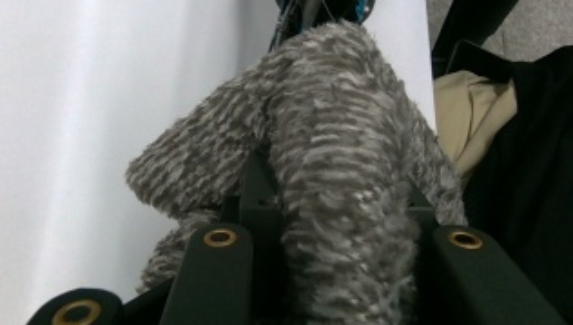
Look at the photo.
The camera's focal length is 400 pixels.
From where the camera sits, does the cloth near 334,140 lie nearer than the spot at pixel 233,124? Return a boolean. True
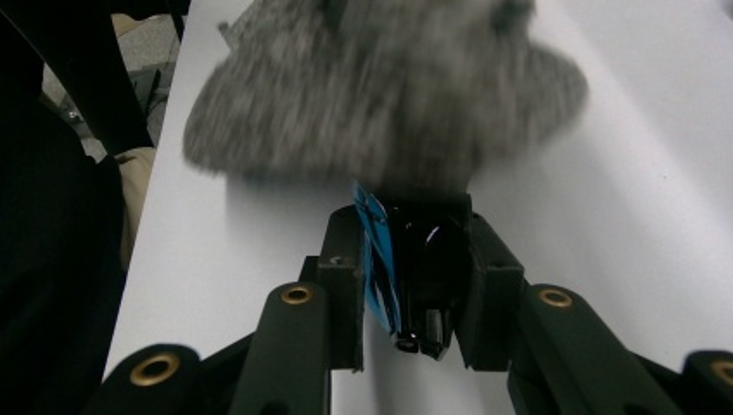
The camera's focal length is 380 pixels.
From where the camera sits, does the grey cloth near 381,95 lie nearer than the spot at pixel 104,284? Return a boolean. True
